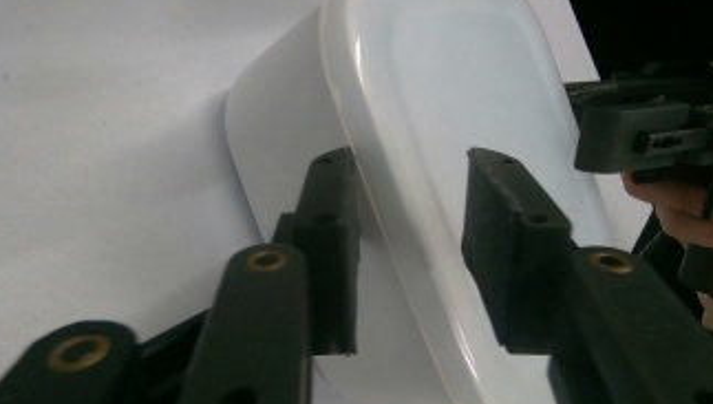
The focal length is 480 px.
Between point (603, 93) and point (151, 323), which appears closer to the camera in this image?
point (151, 323)

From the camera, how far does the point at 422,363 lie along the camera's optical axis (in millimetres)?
118

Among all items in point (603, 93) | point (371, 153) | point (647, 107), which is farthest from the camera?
point (603, 93)

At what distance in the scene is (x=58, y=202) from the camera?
0.370 feet

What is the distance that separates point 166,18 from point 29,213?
70mm

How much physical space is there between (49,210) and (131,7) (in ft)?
0.209

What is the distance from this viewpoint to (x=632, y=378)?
0.167 ft

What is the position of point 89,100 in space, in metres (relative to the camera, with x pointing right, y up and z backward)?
(-0.067, 0.026, -0.124)

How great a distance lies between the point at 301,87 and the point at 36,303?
0.073 metres

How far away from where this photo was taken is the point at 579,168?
0.171 metres

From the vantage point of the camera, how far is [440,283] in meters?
0.109

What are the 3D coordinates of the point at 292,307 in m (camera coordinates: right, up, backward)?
(-0.008, -0.014, -0.064)

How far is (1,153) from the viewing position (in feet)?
0.353

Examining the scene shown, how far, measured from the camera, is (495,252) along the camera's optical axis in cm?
8.2

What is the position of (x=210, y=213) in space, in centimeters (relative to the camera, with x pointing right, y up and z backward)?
(-4.2, -0.3, -14.0)

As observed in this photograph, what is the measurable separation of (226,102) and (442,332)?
0.094 meters

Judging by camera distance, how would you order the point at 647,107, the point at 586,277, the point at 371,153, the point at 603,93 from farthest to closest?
the point at 603,93
the point at 647,107
the point at 371,153
the point at 586,277

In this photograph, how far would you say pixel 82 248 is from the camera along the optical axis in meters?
0.114

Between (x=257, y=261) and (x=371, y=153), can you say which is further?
(x=371, y=153)

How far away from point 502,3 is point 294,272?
0.136 meters

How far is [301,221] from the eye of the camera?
0.077 metres

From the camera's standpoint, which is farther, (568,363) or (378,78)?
(378,78)

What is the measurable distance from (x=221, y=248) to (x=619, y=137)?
0.446 feet
